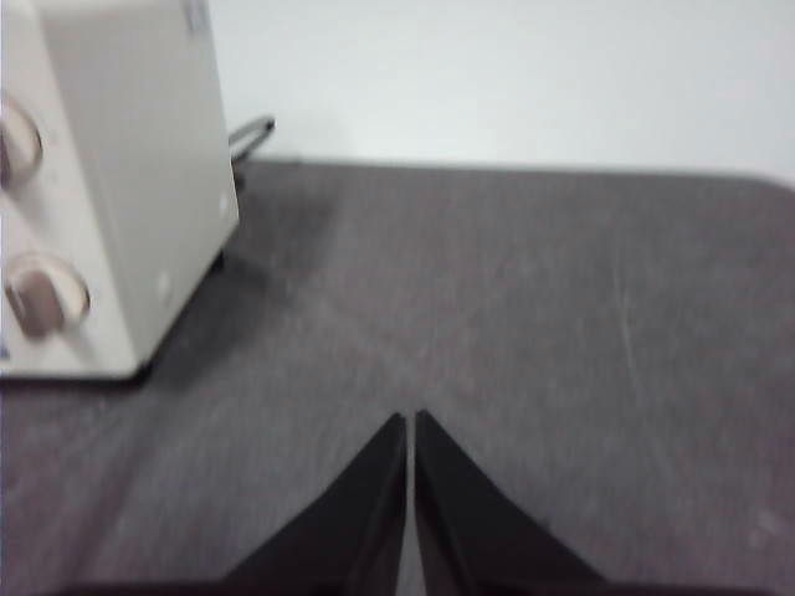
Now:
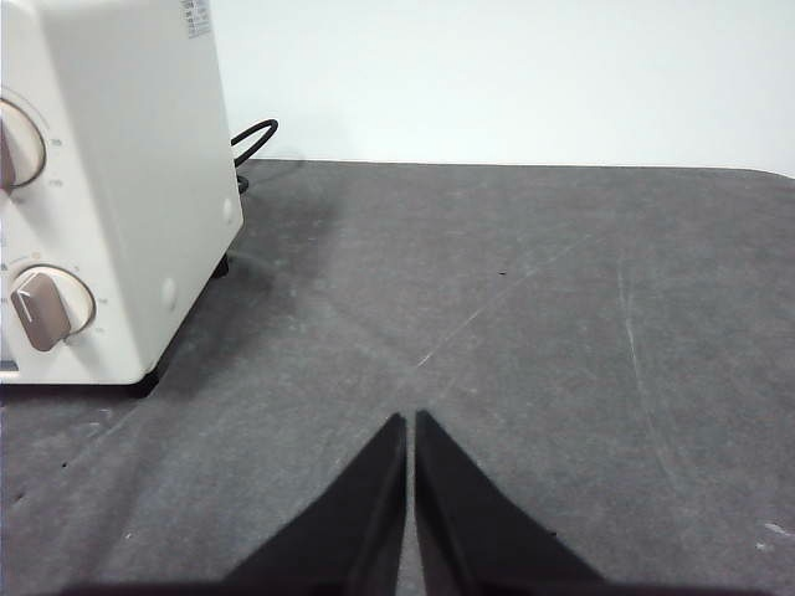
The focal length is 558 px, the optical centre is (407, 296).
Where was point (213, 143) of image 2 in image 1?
[210, 141]
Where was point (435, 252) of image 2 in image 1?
[431, 251]
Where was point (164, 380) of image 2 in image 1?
[158, 372]
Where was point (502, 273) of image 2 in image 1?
[498, 272]
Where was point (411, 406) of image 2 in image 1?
[409, 403]
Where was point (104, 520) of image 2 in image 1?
[97, 509]
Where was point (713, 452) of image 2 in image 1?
[707, 447]
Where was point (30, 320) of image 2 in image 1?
[23, 312]
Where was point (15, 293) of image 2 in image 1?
[9, 285]
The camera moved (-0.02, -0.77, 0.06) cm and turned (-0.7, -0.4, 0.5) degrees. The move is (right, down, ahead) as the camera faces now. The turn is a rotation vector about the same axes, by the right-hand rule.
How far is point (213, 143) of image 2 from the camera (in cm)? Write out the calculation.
Same point in image 1: (210, 141)
Lens distortion: small
With the camera's turn undone = (210, 141) rotated by (0.7, 0.4, -0.5) degrees = (212, 136)
Parallax in y = 136 − 143 = -7 px, too small to triangulate
Estimated depth ≈ 38.4 cm
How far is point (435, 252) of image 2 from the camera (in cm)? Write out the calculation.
Same point in image 1: (431, 251)
Lens distortion: small
With the camera's turn undone = (431, 251) rotated by (0.7, 0.4, -0.5) degrees = (435, 244)
Parallax in y = 244 − 252 = -8 px, too small to triangulate
Estimated depth ≈ 49.2 cm
